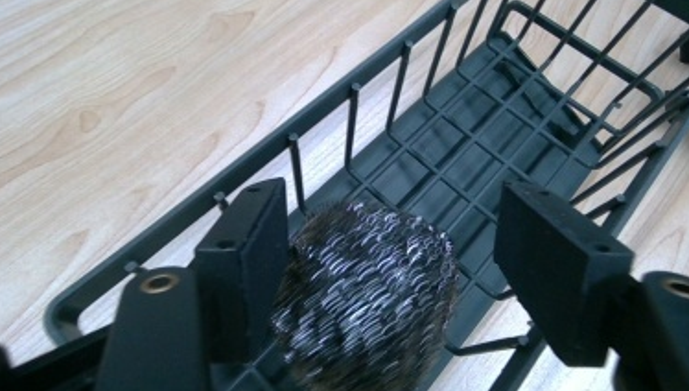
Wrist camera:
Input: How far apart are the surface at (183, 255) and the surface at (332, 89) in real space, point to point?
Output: Around 127 mm, point to point.
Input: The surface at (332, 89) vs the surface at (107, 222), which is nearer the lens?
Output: Looks like the surface at (332, 89).
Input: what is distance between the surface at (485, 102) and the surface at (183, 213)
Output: About 163 mm.
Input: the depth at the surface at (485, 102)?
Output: Roughly 206 mm.
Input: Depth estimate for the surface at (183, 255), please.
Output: Around 201 mm.
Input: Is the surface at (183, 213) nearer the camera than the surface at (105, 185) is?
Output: Yes.
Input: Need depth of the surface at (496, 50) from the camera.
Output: It's about 207 mm away.
